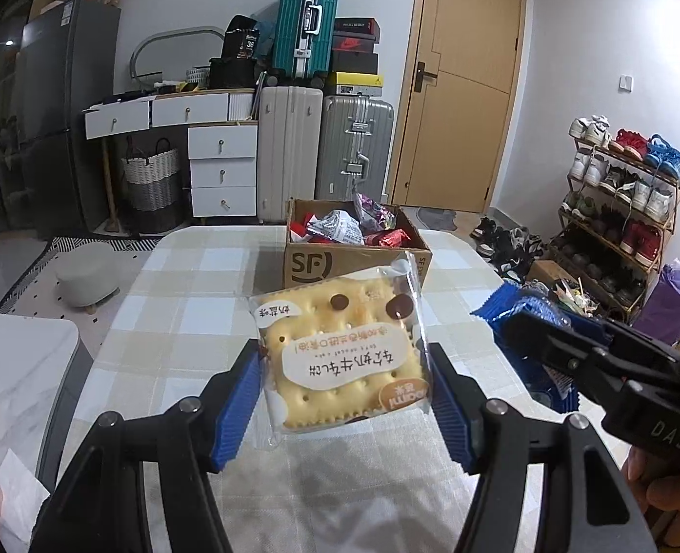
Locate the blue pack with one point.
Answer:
(499, 305)

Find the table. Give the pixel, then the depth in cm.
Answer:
(196, 304), 48.5 cm

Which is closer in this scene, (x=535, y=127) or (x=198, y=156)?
(x=198, y=156)

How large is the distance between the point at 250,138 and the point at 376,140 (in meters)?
0.697

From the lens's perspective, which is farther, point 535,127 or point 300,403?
point 535,127

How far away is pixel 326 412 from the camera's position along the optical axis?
104 mm

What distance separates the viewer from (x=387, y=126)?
5.042 feet

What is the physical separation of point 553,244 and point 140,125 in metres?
3.028

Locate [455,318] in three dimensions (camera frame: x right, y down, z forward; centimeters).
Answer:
(22.0, 8.2, 54.2)

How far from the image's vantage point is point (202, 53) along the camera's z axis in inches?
57.38

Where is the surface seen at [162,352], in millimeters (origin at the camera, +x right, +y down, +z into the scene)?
(-267, 115, 387)

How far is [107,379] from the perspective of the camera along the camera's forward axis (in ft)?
1.042

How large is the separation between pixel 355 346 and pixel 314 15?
67.80 inches

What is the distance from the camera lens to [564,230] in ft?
6.428

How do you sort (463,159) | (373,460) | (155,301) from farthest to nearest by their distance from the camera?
1. (463,159)
2. (155,301)
3. (373,460)

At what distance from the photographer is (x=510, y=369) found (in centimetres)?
44.0

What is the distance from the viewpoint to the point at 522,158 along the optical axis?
2.575 meters

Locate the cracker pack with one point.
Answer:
(345,353)

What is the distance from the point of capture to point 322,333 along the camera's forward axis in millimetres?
115

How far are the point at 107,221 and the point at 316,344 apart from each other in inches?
95.08
